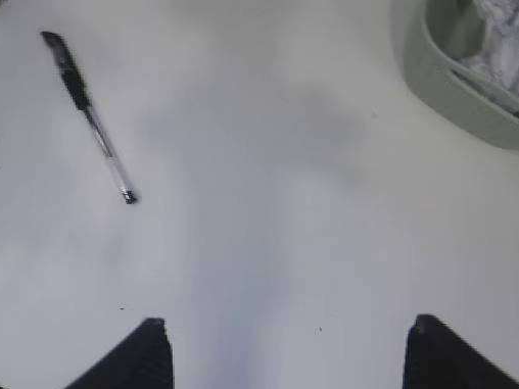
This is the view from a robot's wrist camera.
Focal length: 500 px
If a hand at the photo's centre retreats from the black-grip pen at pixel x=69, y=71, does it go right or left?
right
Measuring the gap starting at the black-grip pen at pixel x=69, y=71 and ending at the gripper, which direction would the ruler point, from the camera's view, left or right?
right
